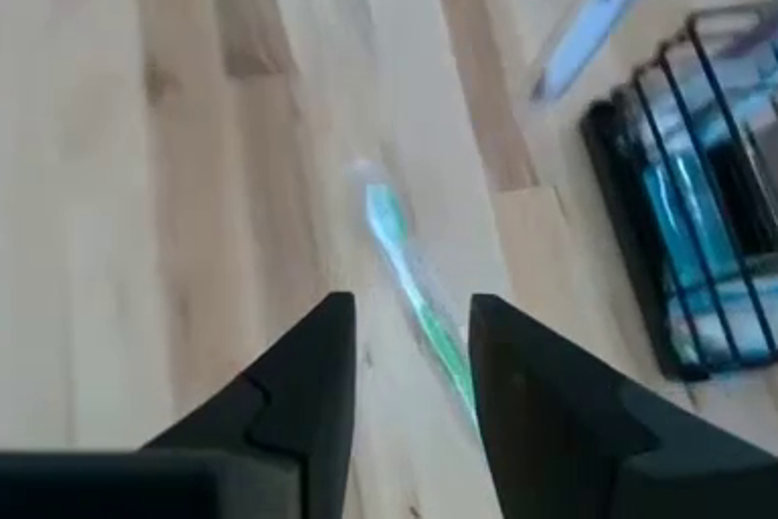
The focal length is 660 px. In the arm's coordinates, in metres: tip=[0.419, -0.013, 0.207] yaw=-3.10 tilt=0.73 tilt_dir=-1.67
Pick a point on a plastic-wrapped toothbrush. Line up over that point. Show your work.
Plastic-wrapped toothbrush: pixel (383, 211)
Going straight down, the gripper lands at: (317, 408)
Offset right in the picture ≈ 0.033 m
Offset up in the picture ≈ 0.100 m
Picture right, in the arm's axes = (cos(yaw), sin(yaw)) = (cos(-3.10), sin(-3.10)) = (-0.999, -0.042)
Picture up, in the arm's axes = (-sin(yaw), cos(yaw)) = (0.042, -0.999)
Move = offset right × picture right + offset up × picture up = 0.033 × (-0.999, -0.042) + 0.100 × (0.042, -0.999) = (-0.029, -0.101) m
Goal = tip + move = (0.419, -0.013) + (-0.029, -0.101) = (0.390, -0.114) m
Distance to move = √((-0.029)² + (-0.101)²) = 0.105 m
Lined up already (within 0.02 m)? 0.105 ≥ 0.02, so no
